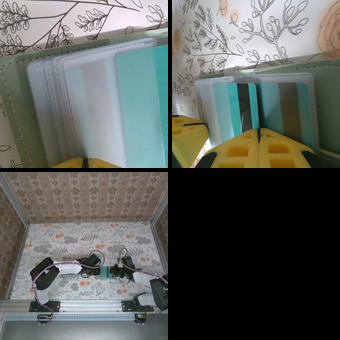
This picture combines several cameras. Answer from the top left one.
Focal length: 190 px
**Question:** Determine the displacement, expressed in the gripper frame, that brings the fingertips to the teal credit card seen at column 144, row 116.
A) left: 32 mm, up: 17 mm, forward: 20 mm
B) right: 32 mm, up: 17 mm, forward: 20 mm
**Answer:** B

